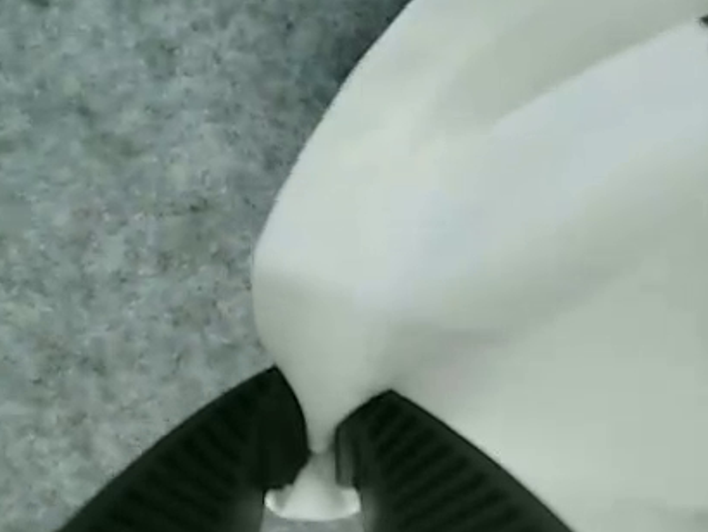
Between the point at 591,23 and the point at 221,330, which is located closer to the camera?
the point at 591,23

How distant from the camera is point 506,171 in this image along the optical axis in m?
0.127

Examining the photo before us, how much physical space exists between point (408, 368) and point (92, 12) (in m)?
0.086

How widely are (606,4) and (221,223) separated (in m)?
0.079

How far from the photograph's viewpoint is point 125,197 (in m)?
0.151

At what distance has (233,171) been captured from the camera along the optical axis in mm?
149

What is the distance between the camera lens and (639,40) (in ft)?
0.413

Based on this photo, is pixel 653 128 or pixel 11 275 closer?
pixel 653 128

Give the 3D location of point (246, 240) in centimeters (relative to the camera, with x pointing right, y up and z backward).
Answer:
(-2.1, 0.5, -15.3)

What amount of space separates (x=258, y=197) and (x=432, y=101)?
41 millimetres

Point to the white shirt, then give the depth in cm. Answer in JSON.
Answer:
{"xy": [568, 275], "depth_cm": 13.2}

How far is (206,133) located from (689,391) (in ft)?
0.329

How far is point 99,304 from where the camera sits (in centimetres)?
15.6

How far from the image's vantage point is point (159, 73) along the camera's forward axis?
145 millimetres

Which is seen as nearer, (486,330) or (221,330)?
(486,330)

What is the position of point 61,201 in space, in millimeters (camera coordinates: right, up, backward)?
(-56, 12, -151)

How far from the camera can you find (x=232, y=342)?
0.158 m

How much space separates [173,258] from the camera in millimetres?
154
